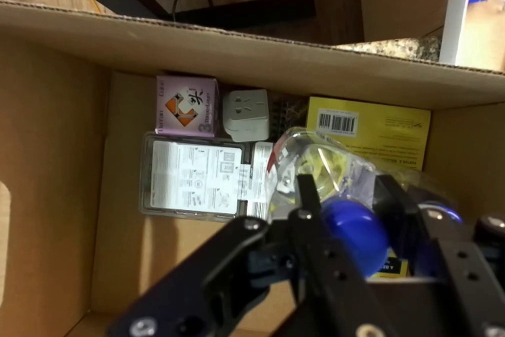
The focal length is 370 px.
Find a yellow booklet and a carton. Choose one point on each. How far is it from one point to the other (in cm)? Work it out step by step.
Yellow booklet: at (381, 131), depth ≈ 41.5 cm
Carton: at (66, 252), depth ≈ 39.2 cm
Gap across the image ≈ 36.8 cm
Depth gap = 41.5 - 39.2 = 2.3 cm
Total distance = √(gap across the image² + depth gap²) = √(36.8² + 2.3²) = 36.9 cm
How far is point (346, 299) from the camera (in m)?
0.079
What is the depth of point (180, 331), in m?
0.082
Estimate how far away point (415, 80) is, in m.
0.252
